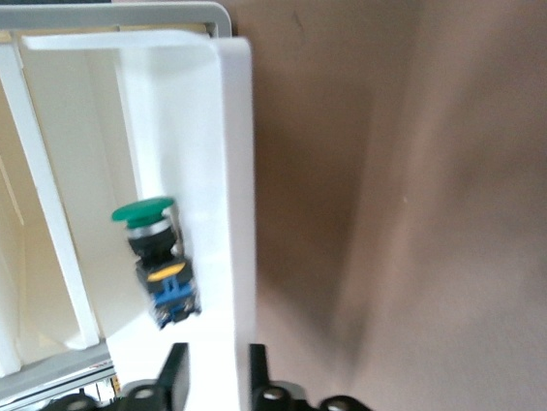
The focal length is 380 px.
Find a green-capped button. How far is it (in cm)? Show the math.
Location: (145, 212)
Edges: (113, 220), (168, 207)
Span in pixels = sqrt((168 - 113)^2 + (220 - 207)^2) = 57 px
Real span: about 3.5 cm
Depth = focal length * real span / span in pixels = 380 * 3.5 / 57 = 23.3 cm
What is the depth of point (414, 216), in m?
0.176
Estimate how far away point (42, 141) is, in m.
0.250
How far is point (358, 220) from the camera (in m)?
0.210
